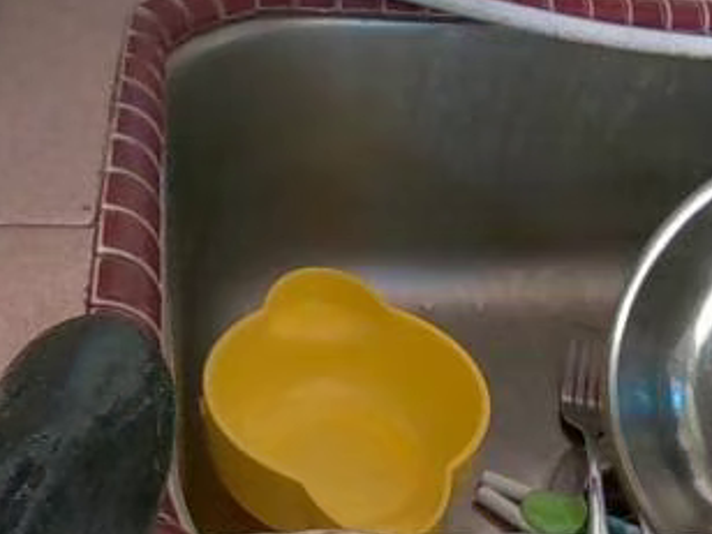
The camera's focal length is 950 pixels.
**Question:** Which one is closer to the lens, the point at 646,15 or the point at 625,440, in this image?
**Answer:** When the point at 646,15 and the point at 625,440 are compared by distance to the camera, the closer is the point at 625,440.

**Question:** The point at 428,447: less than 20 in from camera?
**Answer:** Yes

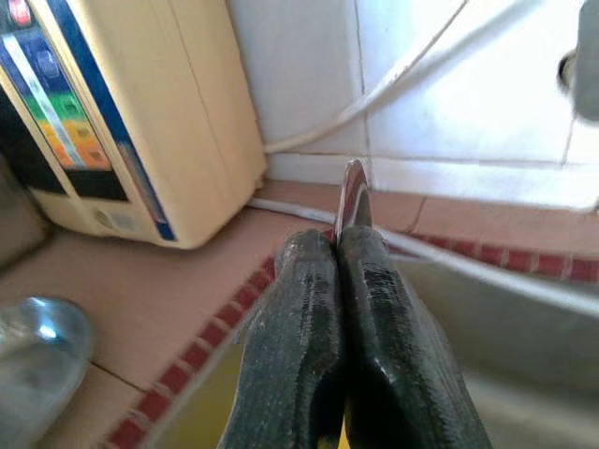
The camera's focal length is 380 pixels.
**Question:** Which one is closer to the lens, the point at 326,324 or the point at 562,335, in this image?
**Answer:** When the point at 326,324 and the point at 562,335 are compared by distance to the camera, the closer is the point at 326,324.

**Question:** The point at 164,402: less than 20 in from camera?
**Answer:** Yes

